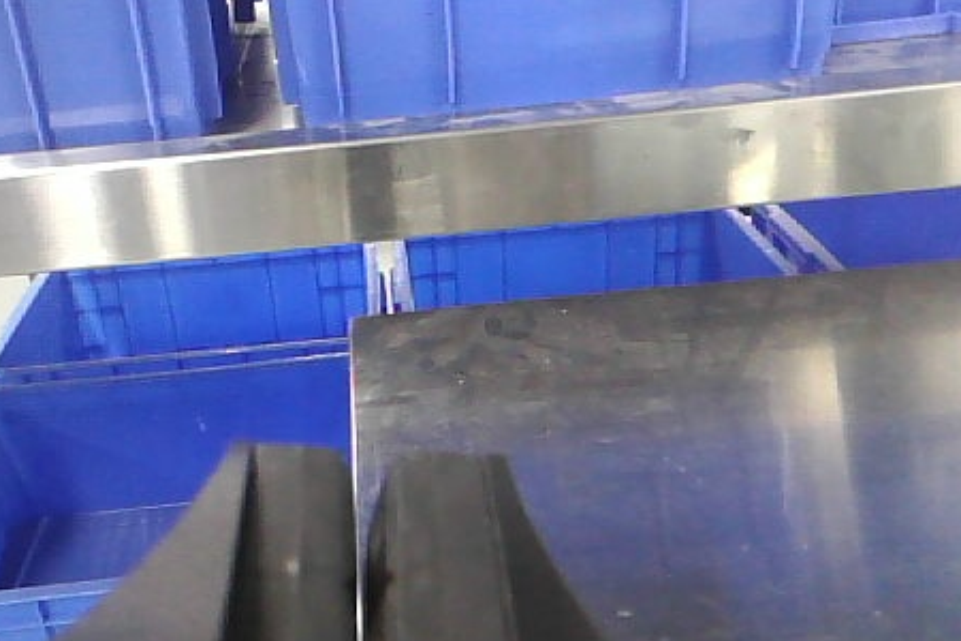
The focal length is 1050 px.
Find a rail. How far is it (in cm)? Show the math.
Pixel: (323, 199)
Edges: (358, 140), (367, 239)
Span in pixels = √((367 − 358)² + (239 − 140)²) = 99 px
Real span ≈ 5.6 cm
Depth = focal length × real span / span in pixels = 1050 × 5.6 / 99 = 59.4 cm
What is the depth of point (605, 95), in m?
0.616
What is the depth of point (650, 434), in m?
0.475
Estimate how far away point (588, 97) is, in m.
0.617
